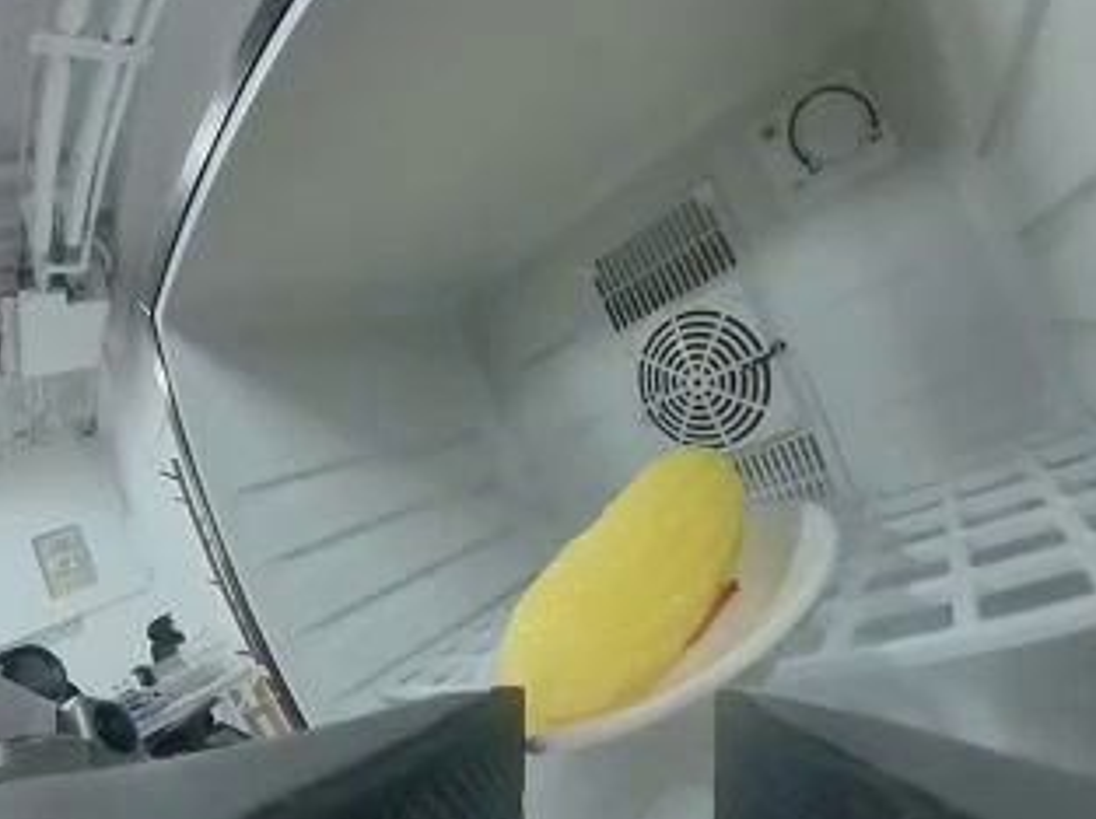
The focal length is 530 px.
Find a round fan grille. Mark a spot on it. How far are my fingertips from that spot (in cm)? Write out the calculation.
Where the fingertips would meet: at (581, 679), depth ~ 10.7 cm
Round fan grille: at (705, 369), depth ~ 30.1 cm
Forward = object depth - fingertip depth = 30.1 - 10.7 = 19.4 cm
Right of the fingertips ~ 6.0 cm
Down from the fingertips ~ -8.9 cm
Distance = sqrt(forward**2 + right**2 + down**2) = sqrt(19.4**2 + 6.0**2 + (-8.9)**2) = 22.2 cm
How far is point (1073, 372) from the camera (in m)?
0.18
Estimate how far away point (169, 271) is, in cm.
20.9
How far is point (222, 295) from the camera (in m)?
0.24
